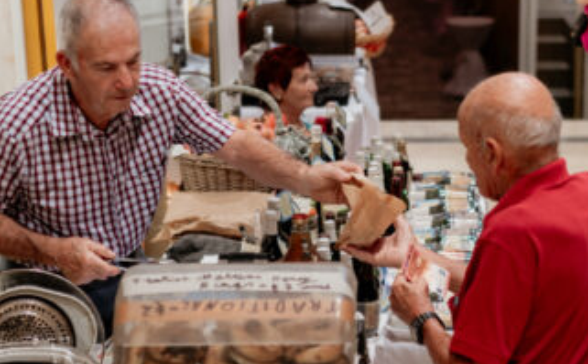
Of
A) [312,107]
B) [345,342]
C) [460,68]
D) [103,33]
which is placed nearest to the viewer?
[345,342]

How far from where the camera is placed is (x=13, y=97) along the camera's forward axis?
278cm

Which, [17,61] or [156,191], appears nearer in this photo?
[156,191]

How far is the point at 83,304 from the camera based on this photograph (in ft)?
8.04

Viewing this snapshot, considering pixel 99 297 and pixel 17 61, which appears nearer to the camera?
pixel 99 297

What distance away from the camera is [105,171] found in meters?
2.83

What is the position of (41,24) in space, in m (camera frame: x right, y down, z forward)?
(-0.97, -0.61, 4.75)

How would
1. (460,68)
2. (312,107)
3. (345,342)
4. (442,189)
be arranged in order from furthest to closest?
(460,68)
(312,107)
(442,189)
(345,342)

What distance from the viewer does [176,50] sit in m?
5.45

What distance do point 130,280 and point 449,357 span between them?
602 mm

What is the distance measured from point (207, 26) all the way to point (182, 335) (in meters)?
3.18

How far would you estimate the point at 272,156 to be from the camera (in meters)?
2.97

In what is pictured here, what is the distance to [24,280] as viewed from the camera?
2545 millimetres

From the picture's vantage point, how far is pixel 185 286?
2166 millimetres

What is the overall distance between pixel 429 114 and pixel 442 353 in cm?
743

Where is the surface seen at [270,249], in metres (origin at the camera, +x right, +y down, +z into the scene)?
(-0.05, 0.15, 2.74)

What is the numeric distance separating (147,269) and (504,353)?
662mm

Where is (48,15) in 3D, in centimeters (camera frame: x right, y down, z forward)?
(-94, -64, 475)

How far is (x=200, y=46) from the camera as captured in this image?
5302 millimetres

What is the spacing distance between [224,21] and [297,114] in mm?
524

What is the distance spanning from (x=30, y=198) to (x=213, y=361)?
86 cm

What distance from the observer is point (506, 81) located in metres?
2.20

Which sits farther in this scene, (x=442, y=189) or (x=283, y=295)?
(x=442, y=189)
